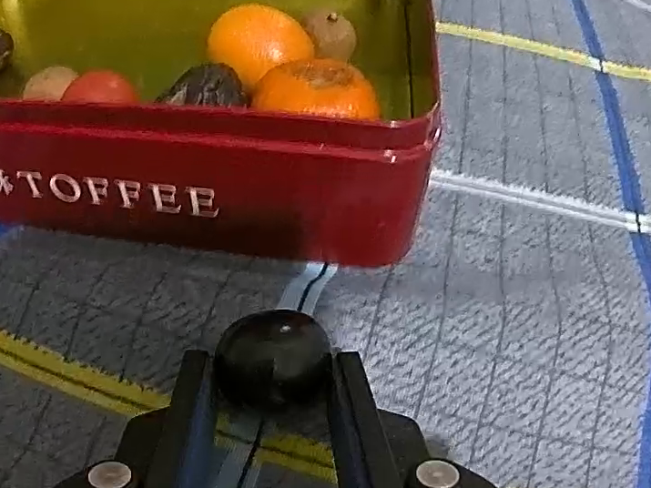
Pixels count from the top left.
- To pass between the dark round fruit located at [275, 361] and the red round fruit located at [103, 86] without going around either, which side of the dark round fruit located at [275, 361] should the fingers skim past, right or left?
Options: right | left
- left
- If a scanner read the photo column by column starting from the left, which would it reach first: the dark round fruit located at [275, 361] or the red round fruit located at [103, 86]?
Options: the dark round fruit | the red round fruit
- the red round fruit
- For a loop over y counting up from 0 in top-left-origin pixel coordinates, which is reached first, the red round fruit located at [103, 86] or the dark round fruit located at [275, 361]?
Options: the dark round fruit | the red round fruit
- the red round fruit
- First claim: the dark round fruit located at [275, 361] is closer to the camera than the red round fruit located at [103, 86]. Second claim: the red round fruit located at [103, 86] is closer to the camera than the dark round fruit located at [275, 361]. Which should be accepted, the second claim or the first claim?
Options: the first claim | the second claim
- the first claim
